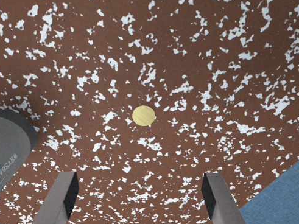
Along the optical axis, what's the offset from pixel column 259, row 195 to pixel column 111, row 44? -50.0 inches
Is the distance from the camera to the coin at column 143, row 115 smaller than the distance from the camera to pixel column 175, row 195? Yes
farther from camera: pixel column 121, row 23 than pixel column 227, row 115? No
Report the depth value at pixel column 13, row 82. 8.0 inches
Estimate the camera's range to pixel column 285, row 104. 8.4 inches
